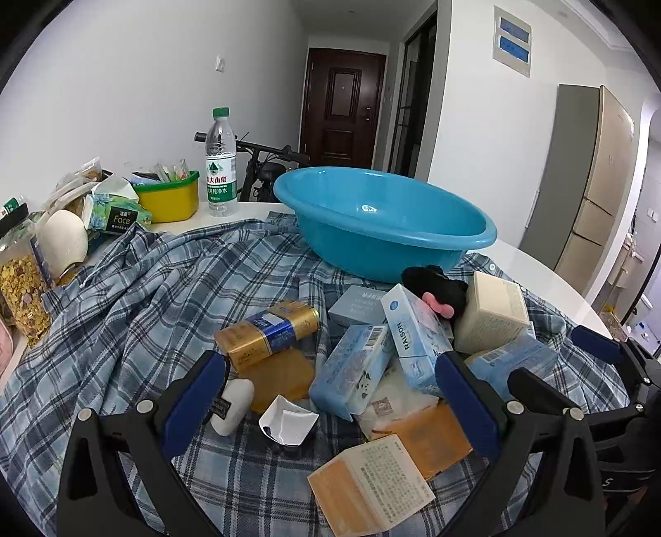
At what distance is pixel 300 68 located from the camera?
2678 millimetres

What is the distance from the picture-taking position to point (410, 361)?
0.158 m

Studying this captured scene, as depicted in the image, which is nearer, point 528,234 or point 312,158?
point 528,234

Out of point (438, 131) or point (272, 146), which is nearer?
point (438, 131)

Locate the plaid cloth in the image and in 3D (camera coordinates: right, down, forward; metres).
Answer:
[136,298], at (-0.212, 0.021, 0.218)

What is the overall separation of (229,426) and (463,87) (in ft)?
5.974

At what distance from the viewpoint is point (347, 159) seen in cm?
387.5

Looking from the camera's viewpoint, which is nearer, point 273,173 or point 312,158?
point 273,173

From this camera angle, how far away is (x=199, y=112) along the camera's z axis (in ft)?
2.958

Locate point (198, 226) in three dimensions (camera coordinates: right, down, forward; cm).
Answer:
(-25.8, -10.3, 44.2)

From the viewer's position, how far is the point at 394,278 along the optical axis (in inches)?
12.14

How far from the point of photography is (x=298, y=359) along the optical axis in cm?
20.4

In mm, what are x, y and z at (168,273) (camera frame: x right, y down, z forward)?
(-199, -7, 266)

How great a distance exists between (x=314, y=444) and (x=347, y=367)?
2.49 inches

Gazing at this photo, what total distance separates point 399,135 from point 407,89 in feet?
1.934

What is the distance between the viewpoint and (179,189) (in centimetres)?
40.9

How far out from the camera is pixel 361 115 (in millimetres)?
3418

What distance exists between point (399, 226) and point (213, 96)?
122.0 cm
